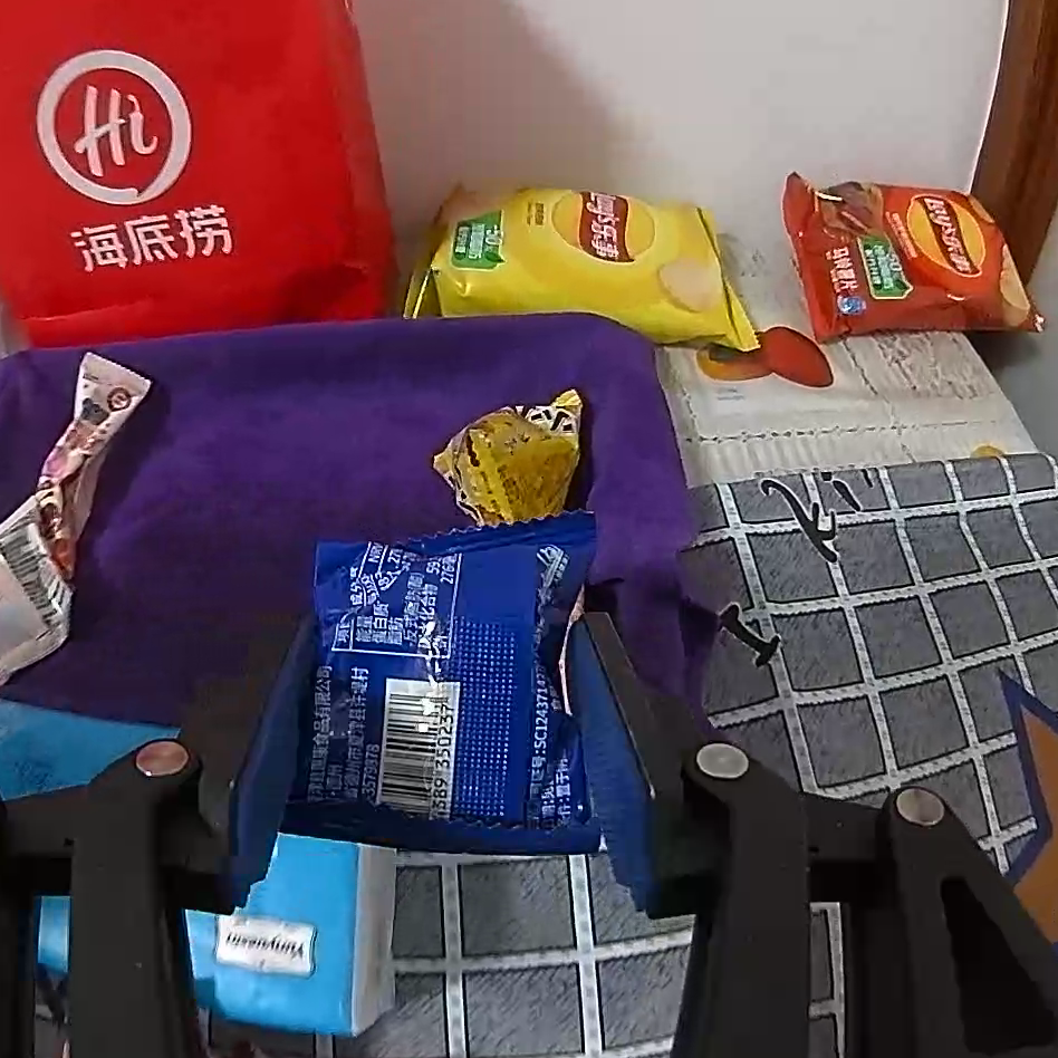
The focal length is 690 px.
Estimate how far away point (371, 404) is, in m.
0.343
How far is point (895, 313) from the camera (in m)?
0.349
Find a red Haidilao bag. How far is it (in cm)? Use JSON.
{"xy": [140, 85], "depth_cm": 25.8}
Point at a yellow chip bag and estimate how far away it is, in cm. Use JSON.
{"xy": [636, 261], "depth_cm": 35.8}
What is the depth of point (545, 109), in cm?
39.0
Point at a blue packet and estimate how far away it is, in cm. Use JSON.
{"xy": [438, 715], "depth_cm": 10.1}
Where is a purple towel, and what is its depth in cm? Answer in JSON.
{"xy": [276, 443], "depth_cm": 33.3}
